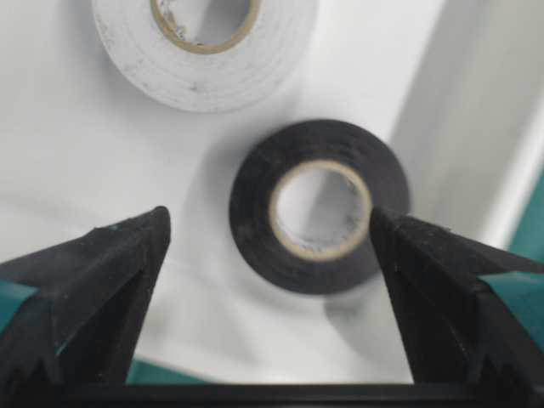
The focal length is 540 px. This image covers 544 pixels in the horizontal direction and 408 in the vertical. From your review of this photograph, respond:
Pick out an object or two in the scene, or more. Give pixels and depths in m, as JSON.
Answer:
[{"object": "white tape", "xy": [204, 67], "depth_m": 0.185}, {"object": "black tape", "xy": [255, 205], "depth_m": 0.194}]

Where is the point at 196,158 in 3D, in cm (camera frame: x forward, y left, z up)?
(21.1, 2.6, 1.6)

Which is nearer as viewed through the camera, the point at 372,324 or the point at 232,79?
the point at 232,79

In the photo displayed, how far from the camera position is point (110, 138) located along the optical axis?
209mm

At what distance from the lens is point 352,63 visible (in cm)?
20.5

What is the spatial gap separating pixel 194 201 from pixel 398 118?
8.6 cm

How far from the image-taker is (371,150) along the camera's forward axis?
19.1 cm

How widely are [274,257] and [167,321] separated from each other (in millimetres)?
45

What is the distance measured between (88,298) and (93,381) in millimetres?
27

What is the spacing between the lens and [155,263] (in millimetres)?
152

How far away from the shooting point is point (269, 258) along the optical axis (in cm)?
19.7

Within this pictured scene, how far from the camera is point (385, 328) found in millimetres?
207

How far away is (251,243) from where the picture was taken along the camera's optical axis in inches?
7.70

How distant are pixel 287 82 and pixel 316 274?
0.240ft

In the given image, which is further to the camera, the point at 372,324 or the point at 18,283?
the point at 372,324

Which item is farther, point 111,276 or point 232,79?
point 232,79

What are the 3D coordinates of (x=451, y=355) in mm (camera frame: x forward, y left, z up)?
(124, -43, -36)

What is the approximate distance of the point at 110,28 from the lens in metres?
0.183
